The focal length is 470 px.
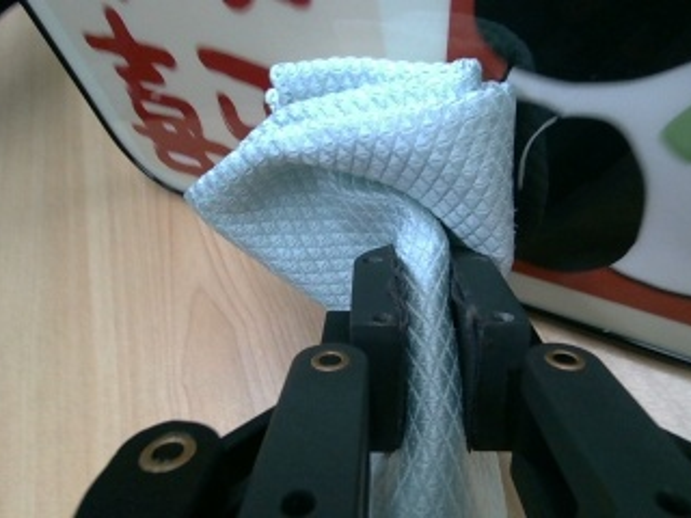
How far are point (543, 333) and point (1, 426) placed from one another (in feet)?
0.64

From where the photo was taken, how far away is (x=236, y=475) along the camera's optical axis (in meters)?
0.06

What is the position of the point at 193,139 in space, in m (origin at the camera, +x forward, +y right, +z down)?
(0.157, -0.049, -0.039)

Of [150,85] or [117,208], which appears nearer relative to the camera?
[150,85]

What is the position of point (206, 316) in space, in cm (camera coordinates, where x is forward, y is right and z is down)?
(16.9, -4.9, 2.0)

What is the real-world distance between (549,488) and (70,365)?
0.18 m

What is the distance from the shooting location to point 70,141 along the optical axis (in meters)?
0.26

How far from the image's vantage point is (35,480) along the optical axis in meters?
0.17

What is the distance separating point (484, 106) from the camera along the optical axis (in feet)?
0.24

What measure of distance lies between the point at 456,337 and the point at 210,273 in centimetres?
11.8

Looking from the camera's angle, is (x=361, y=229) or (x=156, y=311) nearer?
(x=361, y=229)

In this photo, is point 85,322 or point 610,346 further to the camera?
point 85,322

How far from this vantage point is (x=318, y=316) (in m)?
0.15

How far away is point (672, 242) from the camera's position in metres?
0.08

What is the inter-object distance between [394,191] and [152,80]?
0.10m

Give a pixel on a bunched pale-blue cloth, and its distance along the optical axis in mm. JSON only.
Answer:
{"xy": [378, 171], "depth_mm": 86}

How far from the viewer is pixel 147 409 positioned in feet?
0.53

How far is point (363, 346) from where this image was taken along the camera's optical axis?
7.4 cm
